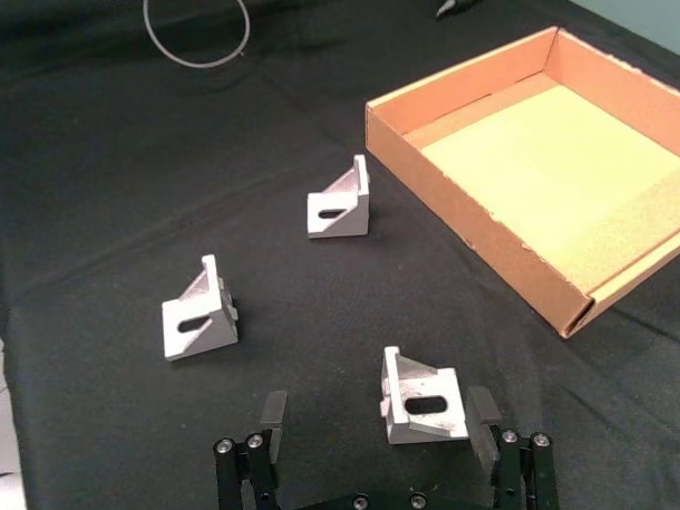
| estimated depth of the spot at pixel (565,106) | 37.1 cm |
| the box near (546,176) depth value | 32.1 cm |
| measured distance the spot at pixel (570,480) to the box near (546,176) | 20.6 cm |
| dist the spot at pixel (407,404) to the spot at pixel (49,177) | 30.8 cm |
| the spot at pixel (595,89) / the spot at pixel (204,468) distance | 40.2 cm |
